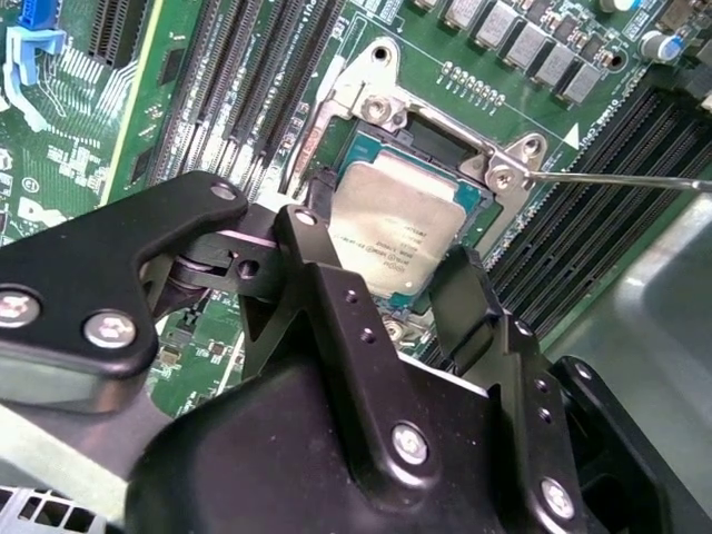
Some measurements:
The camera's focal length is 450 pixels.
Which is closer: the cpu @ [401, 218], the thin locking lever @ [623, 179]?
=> The thin locking lever.
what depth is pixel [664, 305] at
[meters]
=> 0.152 meters.
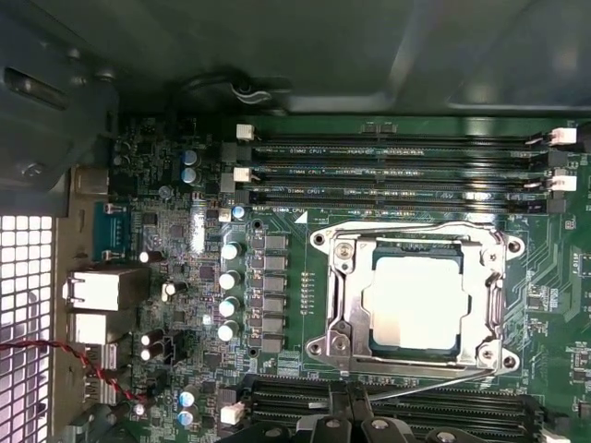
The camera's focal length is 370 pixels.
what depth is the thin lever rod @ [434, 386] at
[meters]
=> 0.177 meters.
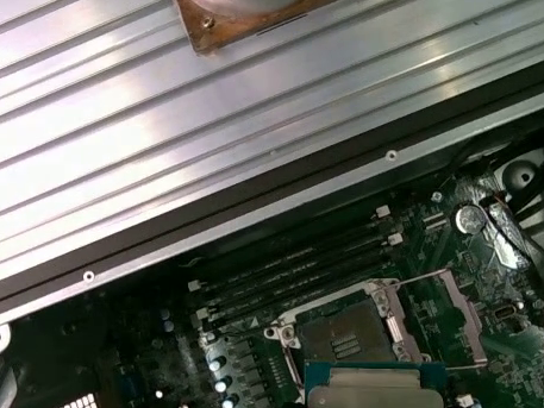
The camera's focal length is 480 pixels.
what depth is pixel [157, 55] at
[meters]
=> 0.402 meters.
